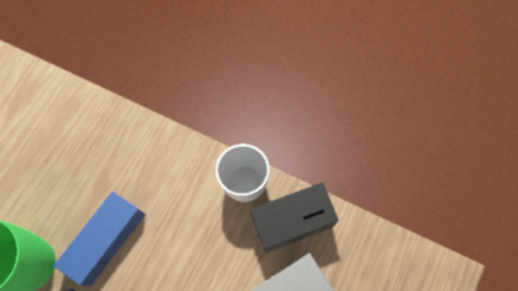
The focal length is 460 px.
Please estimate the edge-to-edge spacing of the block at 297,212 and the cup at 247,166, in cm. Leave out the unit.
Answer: 1.2
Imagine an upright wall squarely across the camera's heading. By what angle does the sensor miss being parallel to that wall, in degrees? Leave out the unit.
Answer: 71
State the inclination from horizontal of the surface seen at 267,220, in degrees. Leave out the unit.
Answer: 0
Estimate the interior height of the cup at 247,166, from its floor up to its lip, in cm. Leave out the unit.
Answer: 6.2
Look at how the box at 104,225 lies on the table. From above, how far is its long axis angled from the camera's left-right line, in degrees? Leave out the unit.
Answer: 56
